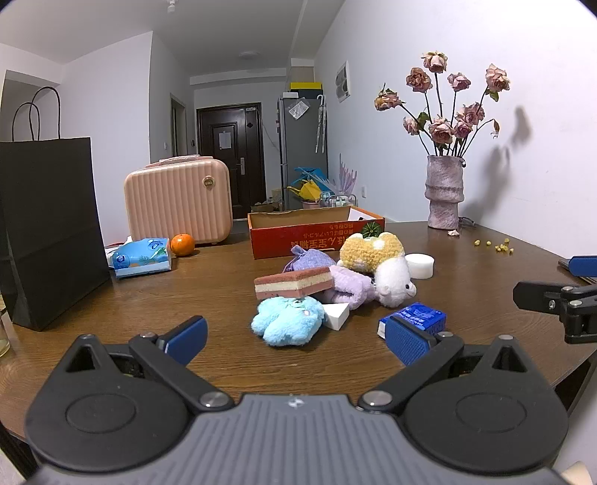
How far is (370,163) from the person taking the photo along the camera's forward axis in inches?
76.21

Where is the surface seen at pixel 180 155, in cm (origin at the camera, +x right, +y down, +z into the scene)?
(-176.0, -142.7, 380.4)

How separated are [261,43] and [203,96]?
1.705 metres

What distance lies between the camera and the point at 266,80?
4.212 meters

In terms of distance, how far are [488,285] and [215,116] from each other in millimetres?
4993

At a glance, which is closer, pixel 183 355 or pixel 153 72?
pixel 183 355

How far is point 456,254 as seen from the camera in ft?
1.912

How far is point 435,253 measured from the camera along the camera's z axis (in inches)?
23.81

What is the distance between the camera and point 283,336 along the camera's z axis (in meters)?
0.305

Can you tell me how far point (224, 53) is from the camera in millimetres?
3182

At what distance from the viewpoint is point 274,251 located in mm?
624

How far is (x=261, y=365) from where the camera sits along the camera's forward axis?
28.4cm

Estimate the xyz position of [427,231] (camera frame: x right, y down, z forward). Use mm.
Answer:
(404, -55, 802)

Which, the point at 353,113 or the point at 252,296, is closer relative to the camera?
the point at 252,296

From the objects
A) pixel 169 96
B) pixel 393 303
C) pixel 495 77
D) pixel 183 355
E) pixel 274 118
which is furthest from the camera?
pixel 274 118

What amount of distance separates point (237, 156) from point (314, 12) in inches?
118.13

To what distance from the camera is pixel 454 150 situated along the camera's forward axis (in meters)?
0.727

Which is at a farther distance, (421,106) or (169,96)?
(169,96)

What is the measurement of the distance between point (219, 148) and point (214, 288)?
4673mm

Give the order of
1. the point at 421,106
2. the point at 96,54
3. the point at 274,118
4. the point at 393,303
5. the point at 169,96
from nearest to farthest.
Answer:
the point at 393,303 < the point at 421,106 < the point at 96,54 < the point at 169,96 < the point at 274,118

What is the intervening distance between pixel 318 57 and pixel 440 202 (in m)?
3.233

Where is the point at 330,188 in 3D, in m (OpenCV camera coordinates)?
(0.327, -0.604, 2.726)

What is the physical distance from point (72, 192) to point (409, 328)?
0.585 metres
